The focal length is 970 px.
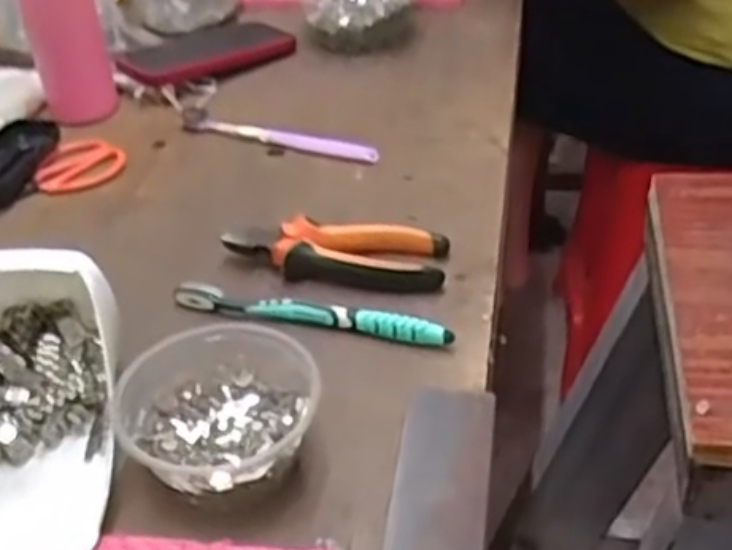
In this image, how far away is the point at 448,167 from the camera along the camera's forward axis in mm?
779

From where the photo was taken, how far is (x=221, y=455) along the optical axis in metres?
0.513

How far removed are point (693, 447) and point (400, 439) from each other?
0.179 metres

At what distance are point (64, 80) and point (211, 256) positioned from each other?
0.274 metres

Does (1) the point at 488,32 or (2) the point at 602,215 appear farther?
(2) the point at 602,215

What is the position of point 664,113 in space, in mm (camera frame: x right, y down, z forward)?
(437, -237, 1428)

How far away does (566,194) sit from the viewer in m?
1.807

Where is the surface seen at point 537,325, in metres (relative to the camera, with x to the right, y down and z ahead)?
(0.301, 0.088, 1.712)

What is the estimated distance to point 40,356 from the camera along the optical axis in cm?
57.3

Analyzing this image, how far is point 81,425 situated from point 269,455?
0.124 m

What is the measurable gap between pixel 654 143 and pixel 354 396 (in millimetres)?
932

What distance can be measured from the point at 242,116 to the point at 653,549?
1.514ft

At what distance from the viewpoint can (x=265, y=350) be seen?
21.34 inches

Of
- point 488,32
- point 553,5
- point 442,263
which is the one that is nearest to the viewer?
point 442,263

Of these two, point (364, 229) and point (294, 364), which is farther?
point (364, 229)

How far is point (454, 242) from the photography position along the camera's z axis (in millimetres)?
674

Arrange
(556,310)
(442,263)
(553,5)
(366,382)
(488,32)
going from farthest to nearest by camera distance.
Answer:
1. (556,310)
2. (553,5)
3. (488,32)
4. (442,263)
5. (366,382)

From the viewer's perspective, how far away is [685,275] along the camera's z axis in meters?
0.697

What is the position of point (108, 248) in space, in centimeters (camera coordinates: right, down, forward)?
(-19.2, -2.0, 71.9)

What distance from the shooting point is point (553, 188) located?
1780mm

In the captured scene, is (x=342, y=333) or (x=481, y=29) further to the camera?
(x=481, y=29)

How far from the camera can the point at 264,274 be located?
665 mm

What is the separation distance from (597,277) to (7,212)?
36.74 inches
